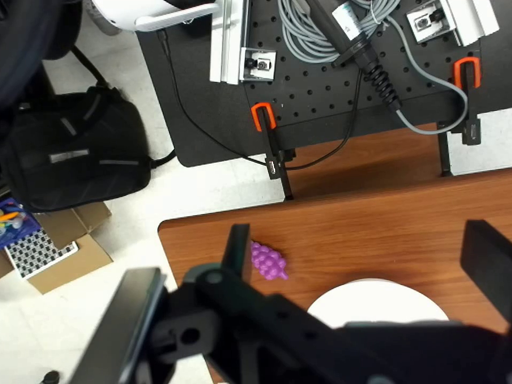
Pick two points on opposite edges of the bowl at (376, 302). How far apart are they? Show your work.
Actual span ≈ 15.2 cm
Opposite edges: (311, 305), (428, 298)
Apparent span = sqrt((428 - 311)^2 + (305 - 298)^2) = 117 px
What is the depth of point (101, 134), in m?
1.25
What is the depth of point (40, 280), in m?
1.59
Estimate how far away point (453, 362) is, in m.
0.09
